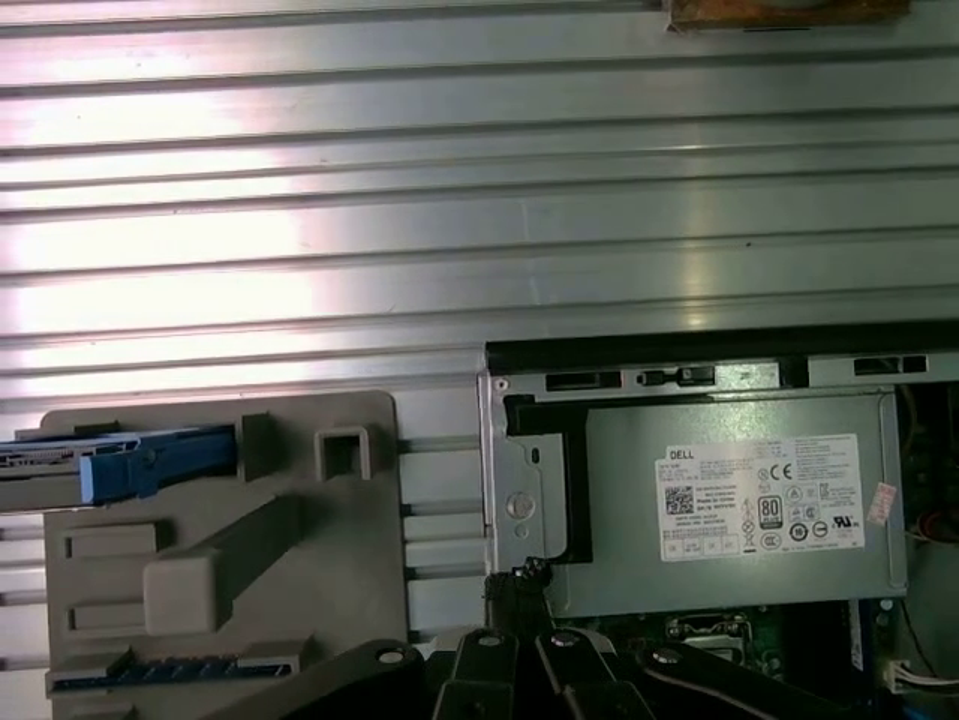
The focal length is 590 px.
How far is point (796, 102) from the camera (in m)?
0.384
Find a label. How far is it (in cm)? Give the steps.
Position in the image: (754, 495)
Opposite edges: (659, 504), (861, 491)
Apparent span = √((861 − 659)² + (504 − 491)²) = 202 px
Physical span ≈ 7.6 cm
Distance from the camera = focal length × physical span ÷ apparent span = 590 × 7.6 ÷ 202 = 22.2 cm
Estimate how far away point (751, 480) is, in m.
0.218
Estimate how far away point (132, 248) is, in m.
0.372
